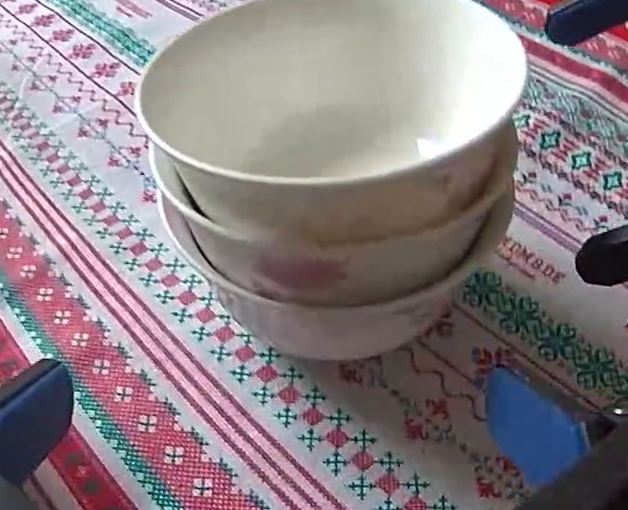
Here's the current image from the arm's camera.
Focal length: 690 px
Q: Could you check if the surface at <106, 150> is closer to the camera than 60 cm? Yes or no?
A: Yes.
